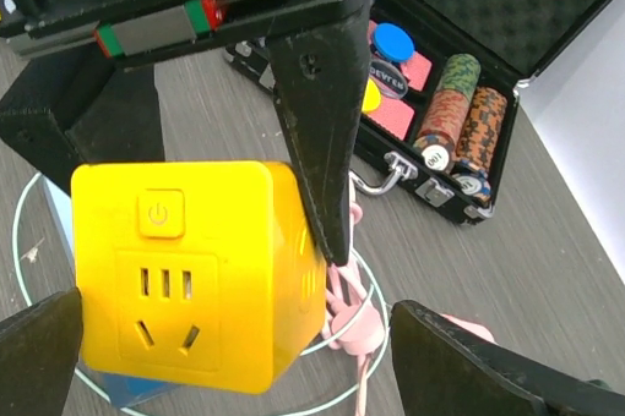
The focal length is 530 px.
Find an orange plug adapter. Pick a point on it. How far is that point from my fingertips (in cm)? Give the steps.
Where the fingertips would meet: at (233, 307), depth ≈ 14.9 cm
Orange plug adapter: at (200, 261), depth ≈ 13.1 cm
Forward = object depth - fingertip depth = 13.1 - 14.9 = -1.8 cm
Right of the fingertips ≈ -0.8 cm
Down from the fingertips ≈ -1.4 cm
Distance = √(forward² + right² + down²) = √((-1.8)² + (-0.8)² + (-1.4)²) = 2.4 cm
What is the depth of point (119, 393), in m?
0.326
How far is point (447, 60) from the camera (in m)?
0.595
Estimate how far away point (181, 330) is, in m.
0.134
